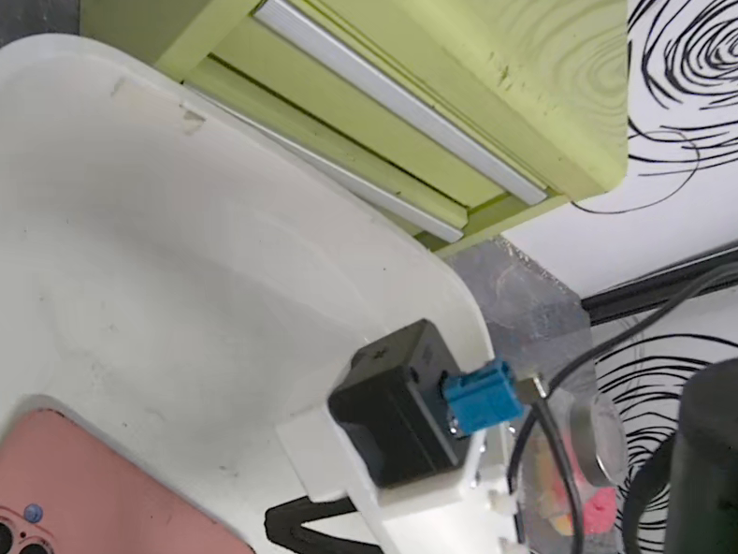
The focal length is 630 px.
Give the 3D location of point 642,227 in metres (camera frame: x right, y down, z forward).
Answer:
(0.299, -0.043, 0.770)

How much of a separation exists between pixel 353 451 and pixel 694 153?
0.611 meters

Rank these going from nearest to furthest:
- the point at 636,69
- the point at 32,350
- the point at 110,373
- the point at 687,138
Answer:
1. the point at 32,350
2. the point at 110,373
3. the point at 636,69
4. the point at 687,138

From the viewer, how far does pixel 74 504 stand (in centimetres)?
25.4

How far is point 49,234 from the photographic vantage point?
0.290 metres

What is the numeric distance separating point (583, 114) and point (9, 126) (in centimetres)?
29.1

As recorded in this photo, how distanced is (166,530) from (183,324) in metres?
0.106

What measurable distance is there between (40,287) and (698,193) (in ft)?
2.172

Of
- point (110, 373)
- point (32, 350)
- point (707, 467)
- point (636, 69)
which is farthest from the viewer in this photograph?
point (636, 69)

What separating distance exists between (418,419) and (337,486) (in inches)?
1.18

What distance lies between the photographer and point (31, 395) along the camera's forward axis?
0.861 ft

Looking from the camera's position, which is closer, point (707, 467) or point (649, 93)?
point (707, 467)

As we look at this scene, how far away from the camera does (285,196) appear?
35.4 cm

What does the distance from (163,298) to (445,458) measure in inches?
8.51

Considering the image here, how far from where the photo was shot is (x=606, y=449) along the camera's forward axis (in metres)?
0.494

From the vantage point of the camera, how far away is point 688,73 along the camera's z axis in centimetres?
58.9

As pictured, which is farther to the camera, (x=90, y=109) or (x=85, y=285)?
(x=85, y=285)

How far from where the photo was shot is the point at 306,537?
21.4cm

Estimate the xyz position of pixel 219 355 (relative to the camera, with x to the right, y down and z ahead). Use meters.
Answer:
(-0.087, 0.043, 0.351)

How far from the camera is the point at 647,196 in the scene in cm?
72.0

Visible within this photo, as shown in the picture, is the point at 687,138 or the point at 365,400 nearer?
the point at 365,400

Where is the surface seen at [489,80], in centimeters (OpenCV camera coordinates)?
(5.3, -8.2, 32.0)

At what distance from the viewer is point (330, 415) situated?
0.169 metres
